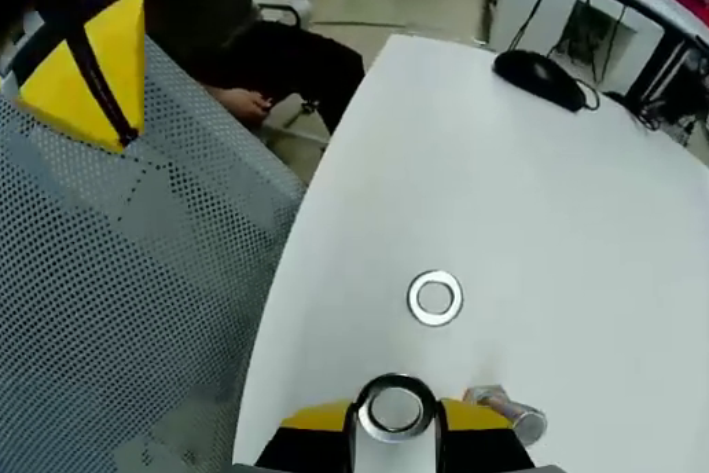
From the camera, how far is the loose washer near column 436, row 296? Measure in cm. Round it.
about 19 cm
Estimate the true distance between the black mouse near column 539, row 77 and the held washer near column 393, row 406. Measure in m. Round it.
about 0.35 m
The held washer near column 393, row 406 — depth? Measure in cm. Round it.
about 17 cm
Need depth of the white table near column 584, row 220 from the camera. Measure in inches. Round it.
about 8 in
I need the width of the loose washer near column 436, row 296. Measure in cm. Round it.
about 4 cm
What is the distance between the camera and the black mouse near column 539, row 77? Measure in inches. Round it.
about 9 in
